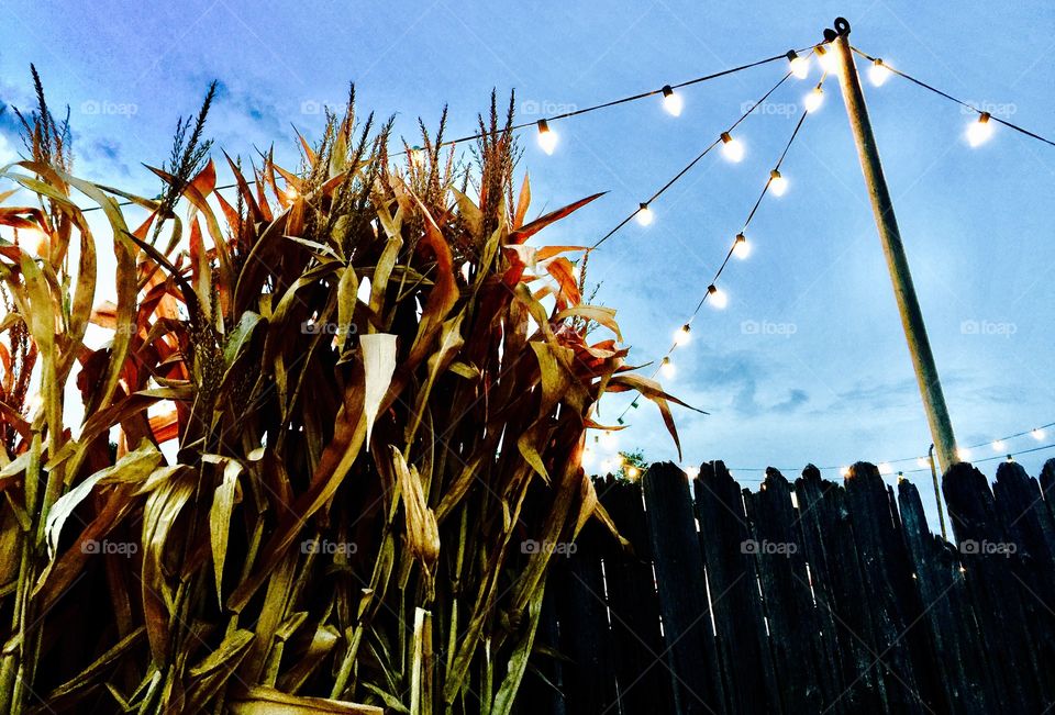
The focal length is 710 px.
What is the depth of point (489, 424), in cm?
190.9
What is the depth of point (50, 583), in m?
1.618
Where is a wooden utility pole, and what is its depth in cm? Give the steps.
Pixel: (894, 248)
Endpoints: (837, 21), (950, 466)
Apparent span = sqrt((950 - 837)**2 + (466 - 21)**2) = 459 px
Real span ~ 210.0 cm
Distance = focal length * real span / apparent span = 710 * 210.0 / 459 = 324.8 cm
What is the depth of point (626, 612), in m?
2.268
